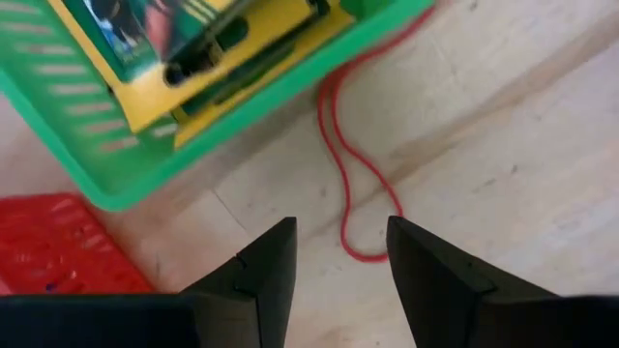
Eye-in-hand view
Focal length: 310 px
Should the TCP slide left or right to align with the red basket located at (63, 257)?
Left
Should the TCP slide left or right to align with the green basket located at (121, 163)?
Left
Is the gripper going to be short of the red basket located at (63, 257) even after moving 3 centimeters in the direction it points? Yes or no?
No
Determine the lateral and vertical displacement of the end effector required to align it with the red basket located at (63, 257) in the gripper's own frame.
Left 11.4 centimeters and down 2.2 centimeters
